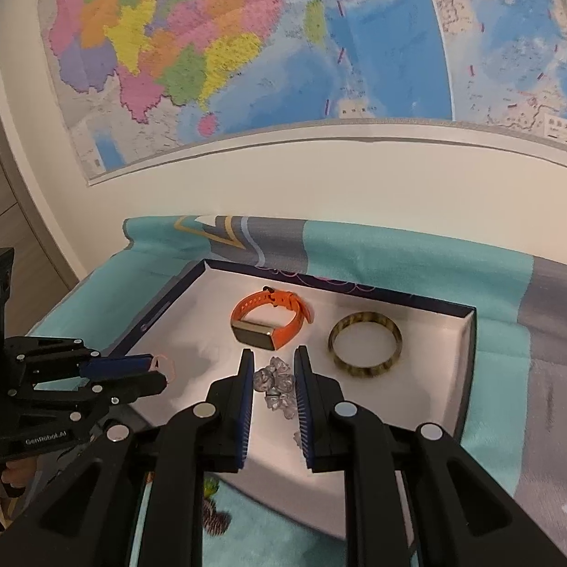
**Question:** closest to cam between the orange watch at pixel <251, 334> and the box at pixel <184, 327>? Answer in a sentence.
**Answer:** Between the orange watch at pixel <251, 334> and the box at pixel <184, 327>, the one more in the foreground is the orange watch.

**Question:** For my lab report, what is the width of the orange watch at pixel <251, 334>? Tell me briefly.
**Answer:** In reality, the orange watch at pixel <251, 334> is 6.8cm wide.

**Question:** Find the distance between the map at pixel <161, 62> and the box at pixel <184, 327>. Answer in a sentence.
**Answer:** In the real scene, the map at pixel <161, 62> and the box at pixel <184, 327> are separated by 34.8cm, point to point.

